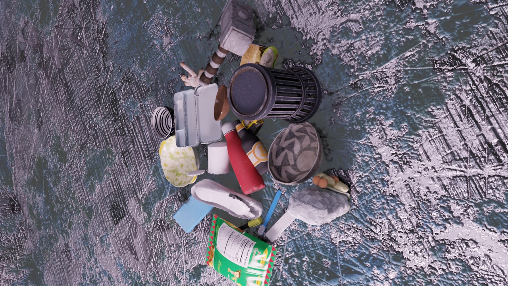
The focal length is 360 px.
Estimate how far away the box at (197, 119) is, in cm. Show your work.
Endpoints: (197, 87), (197, 145)
Actual span ≈ 20.1 cm
Apparent span = 145 - 87 = 58 px
Distance from the camera = focal length · actual span / apparent span = 360 · 20.1 / 58 = 124.8 cm
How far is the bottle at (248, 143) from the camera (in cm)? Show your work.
Endpoints: (234, 120), (267, 170)
Actual span ≈ 18.1 cm
Apparent span = √((267 - 234)² + (170 - 120)²) = 60 px
Distance from the camera = focal length · actual span / apparent span = 360 · 18.1 / 60 = 108.6 cm
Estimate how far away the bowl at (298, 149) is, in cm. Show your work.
Endpoints: (293, 123), (293, 185)
Actual span ≈ 17.0 cm
Apparent span = 185 - 123 = 62 px
Distance from the camera = focal length · actual span / apparent span = 360 · 17.0 / 62 = 98.7 cm
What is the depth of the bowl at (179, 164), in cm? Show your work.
Endpoints: (174, 135), (174, 186)
Actual span ≈ 18.5 cm
Apparent span = 186 - 135 = 51 px
Distance from the camera = focal length · actual span / apparent span = 360 · 18.5 / 51 = 130.6 cm
